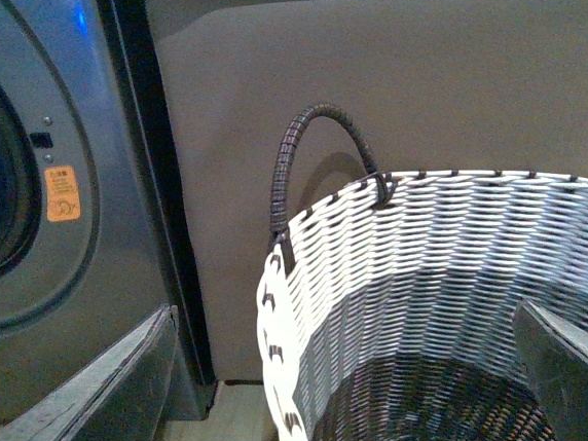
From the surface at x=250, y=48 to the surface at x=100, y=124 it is 13.1cm.
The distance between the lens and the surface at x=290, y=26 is 26.9cm.
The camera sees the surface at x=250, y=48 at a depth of 27.8cm.
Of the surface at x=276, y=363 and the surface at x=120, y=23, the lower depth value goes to the surface at x=276, y=363.
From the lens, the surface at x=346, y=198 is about 30.8cm away.
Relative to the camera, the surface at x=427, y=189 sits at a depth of 32.1cm.
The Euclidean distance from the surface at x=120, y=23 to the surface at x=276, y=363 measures 25.6cm.
